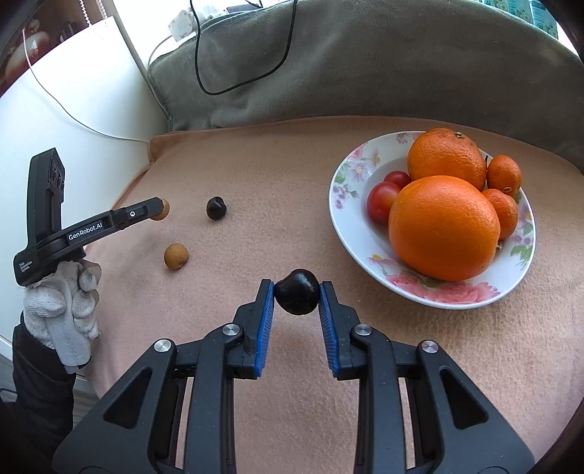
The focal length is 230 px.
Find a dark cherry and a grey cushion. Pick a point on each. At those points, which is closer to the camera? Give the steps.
Dark cherry: pixel (296, 292), depth ≈ 11.0 cm
Grey cushion: pixel (365, 62), depth ≈ 19.0 cm
Compare the depths: 11.0 < 19.0
Answer: dark cherry
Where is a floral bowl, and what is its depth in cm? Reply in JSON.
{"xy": [341, 204], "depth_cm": 16.9}
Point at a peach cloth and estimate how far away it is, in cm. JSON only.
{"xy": [274, 164], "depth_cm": 26.9}
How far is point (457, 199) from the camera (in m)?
0.098
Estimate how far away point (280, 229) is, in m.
0.206
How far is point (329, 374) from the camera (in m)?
0.118
